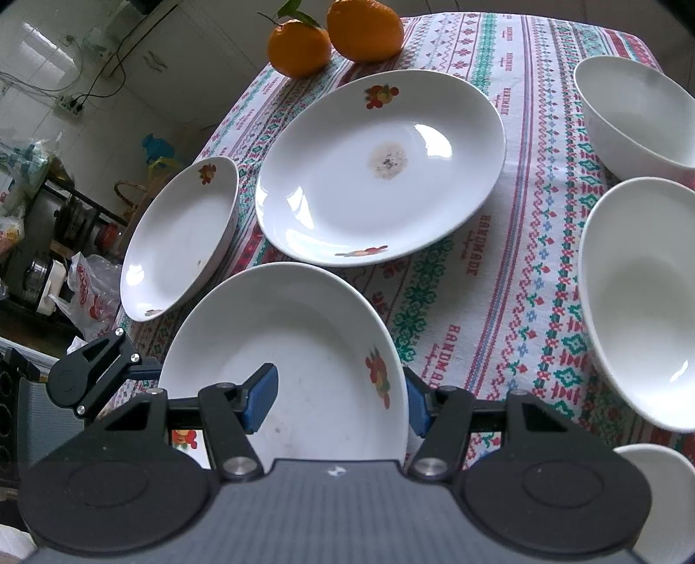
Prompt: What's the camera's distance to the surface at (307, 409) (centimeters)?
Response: Roughly 16.3 cm.

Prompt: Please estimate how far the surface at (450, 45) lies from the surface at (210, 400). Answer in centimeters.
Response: Estimated: 38.0 cm.

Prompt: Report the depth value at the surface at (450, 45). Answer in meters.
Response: Around 0.254 m.

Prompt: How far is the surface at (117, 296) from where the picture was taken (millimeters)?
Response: Its depth is about 1022 mm.

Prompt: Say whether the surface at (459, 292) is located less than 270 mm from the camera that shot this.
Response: Yes.

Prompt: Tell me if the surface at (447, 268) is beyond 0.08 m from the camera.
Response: Yes.

